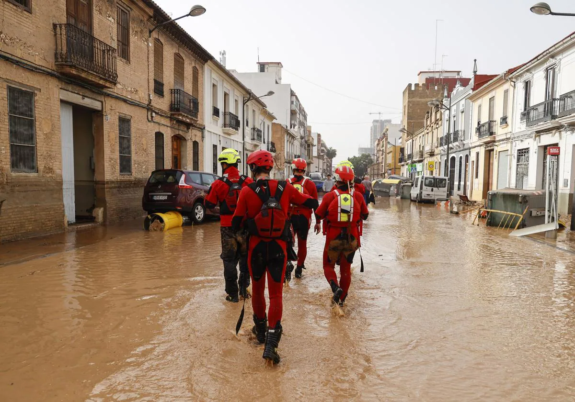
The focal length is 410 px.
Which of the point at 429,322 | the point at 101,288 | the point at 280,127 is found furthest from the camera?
the point at 280,127

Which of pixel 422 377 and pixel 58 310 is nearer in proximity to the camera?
pixel 422 377

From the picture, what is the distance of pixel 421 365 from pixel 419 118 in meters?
55.0

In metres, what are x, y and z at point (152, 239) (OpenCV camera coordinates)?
(-3.26, 0.92, 9.84)

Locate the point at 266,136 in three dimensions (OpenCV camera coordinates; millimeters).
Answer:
(-1905, -5891, 37312)

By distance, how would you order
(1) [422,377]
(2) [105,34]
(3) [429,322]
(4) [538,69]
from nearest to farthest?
1. (1) [422,377]
2. (3) [429,322]
3. (2) [105,34]
4. (4) [538,69]

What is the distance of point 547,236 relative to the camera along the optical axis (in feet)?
36.2

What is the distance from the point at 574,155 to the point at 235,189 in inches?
673

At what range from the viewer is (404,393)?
304 cm

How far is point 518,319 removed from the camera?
4613 mm

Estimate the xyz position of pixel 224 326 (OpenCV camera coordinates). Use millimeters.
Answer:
(-668, 1319, 4297)

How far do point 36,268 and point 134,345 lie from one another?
3.88m

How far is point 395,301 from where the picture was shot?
5.27 m

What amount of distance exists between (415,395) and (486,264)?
5.41 m

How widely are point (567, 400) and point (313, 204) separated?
2.39 meters

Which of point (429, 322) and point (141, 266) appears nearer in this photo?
point (429, 322)

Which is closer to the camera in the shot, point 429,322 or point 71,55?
point 429,322

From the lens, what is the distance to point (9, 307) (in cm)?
470

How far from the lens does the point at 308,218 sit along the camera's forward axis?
6.04 m

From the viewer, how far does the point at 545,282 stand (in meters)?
6.38

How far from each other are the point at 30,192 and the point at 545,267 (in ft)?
35.7

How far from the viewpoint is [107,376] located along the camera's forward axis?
10.5 feet

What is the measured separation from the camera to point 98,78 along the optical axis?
11266 mm
